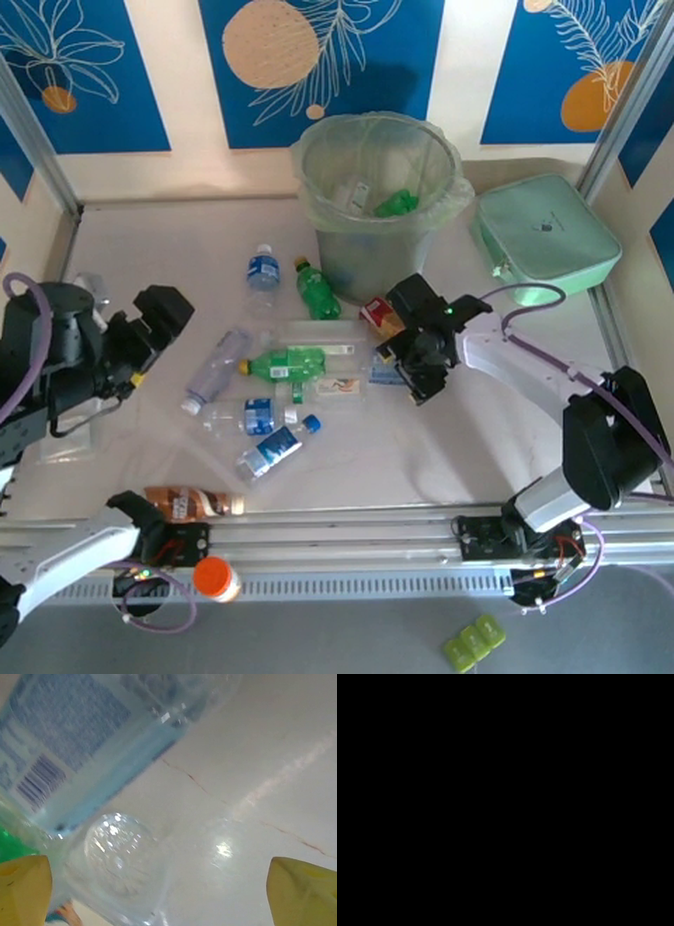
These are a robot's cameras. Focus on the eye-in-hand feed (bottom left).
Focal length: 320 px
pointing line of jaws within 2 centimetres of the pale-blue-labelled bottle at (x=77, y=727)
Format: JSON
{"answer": false}
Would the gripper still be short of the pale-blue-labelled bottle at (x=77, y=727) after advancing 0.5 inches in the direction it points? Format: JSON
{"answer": true}
